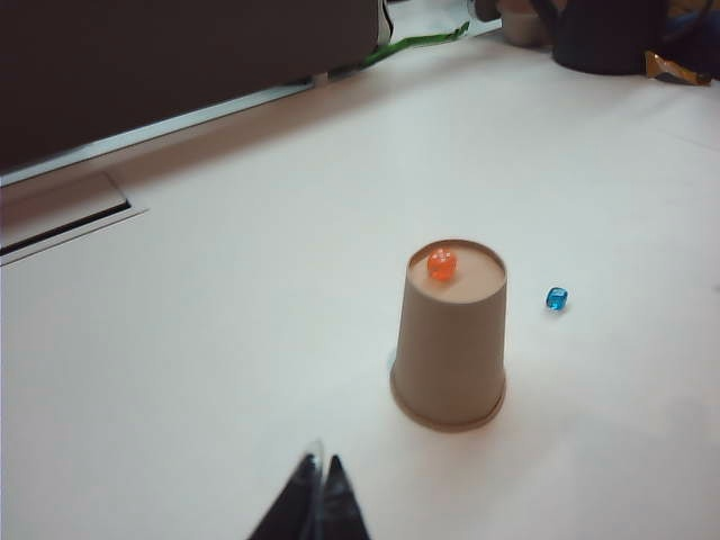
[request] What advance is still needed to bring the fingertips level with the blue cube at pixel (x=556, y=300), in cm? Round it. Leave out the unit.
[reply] 25
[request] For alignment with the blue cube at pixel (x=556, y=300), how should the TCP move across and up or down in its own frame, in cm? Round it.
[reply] right 14, then down 12
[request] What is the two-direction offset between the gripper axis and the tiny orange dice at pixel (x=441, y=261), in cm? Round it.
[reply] right 5, then down 4
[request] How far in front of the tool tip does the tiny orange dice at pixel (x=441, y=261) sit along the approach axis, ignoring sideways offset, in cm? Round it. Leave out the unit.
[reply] 17
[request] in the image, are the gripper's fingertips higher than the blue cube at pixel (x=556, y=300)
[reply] no
